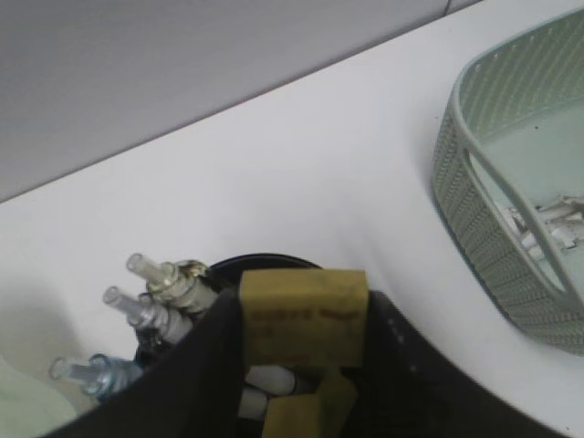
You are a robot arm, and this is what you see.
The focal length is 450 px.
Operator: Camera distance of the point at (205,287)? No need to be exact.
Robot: approx. 6 inches
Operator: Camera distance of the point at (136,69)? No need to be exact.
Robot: approx. 9 inches
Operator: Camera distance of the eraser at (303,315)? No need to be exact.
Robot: approx. 4 inches
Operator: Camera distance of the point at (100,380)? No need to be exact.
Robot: approx. 5 inches
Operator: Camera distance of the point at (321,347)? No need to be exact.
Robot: approx. 4 inches
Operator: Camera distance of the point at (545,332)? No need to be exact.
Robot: approx. 8 inches
